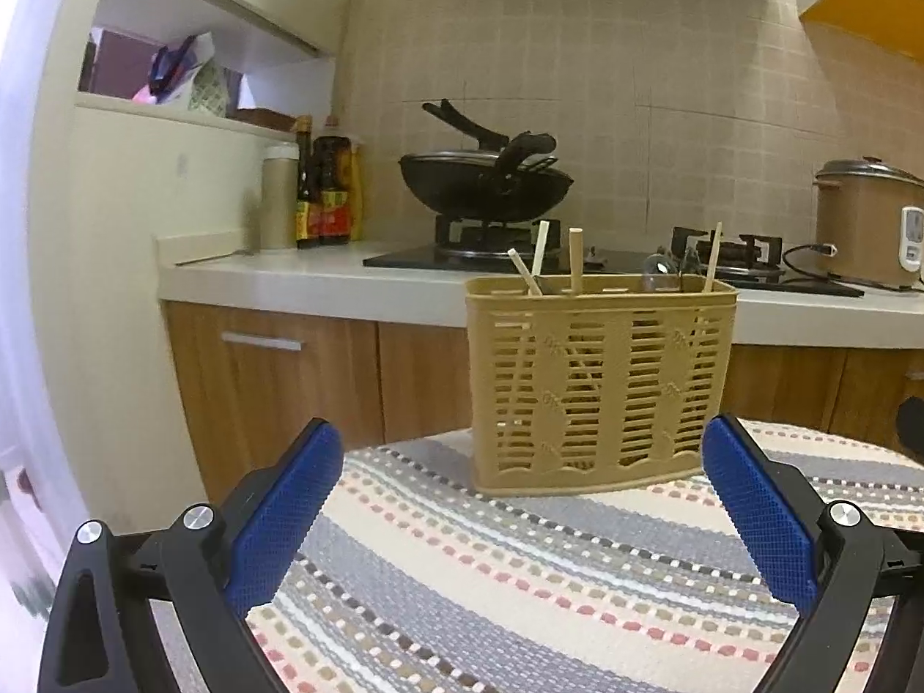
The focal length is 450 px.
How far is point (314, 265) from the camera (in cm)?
58.9
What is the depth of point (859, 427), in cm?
48.7
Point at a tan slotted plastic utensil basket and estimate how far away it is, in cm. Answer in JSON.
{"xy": [601, 383], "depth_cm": 28.2}
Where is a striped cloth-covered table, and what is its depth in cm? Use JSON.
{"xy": [524, 579], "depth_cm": 21.6}
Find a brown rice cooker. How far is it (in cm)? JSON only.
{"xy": [873, 220], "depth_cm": 66.2}
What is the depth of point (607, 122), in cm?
99.7
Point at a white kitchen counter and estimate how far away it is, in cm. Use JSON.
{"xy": [853, 316], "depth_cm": 44.9}
